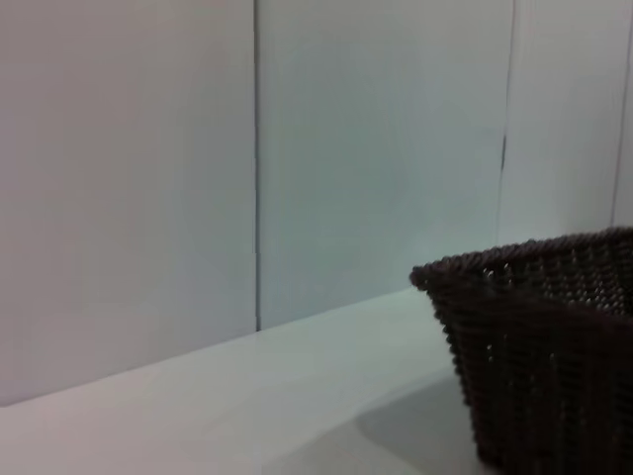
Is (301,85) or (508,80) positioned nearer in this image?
(301,85)

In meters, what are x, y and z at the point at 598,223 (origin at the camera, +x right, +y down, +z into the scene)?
(0.454, -0.027, 0.956)

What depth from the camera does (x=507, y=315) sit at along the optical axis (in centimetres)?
32.6

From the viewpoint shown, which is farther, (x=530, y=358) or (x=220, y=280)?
(x=220, y=280)

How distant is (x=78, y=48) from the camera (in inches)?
15.16

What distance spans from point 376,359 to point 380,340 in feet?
0.154

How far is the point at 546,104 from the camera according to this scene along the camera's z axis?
2.532 feet

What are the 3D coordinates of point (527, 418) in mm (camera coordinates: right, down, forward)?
(122, 100, 341)

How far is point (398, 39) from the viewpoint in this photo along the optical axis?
0.577 m

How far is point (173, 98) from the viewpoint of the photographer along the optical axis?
43.9 centimetres

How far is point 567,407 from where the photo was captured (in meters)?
0.321

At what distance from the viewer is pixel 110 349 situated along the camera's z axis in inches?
17.77

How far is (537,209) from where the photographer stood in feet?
2.712

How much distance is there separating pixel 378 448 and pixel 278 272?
20.0 centimetres

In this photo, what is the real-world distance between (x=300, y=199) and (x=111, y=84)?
198 millimetres

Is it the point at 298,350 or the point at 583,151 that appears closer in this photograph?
the point at 298,350

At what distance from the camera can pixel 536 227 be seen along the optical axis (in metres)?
0.835

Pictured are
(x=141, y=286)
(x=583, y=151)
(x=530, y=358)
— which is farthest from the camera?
(x=583, y=151)

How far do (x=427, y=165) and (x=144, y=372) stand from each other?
36.3 cm

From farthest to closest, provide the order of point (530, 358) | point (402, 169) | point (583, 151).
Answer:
point (583, 151) → point (402, 169) → point (530, 358)

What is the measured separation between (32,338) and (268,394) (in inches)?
6.69

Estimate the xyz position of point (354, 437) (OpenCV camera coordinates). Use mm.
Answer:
(30, 132, 405)

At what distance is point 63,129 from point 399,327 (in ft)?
1.201
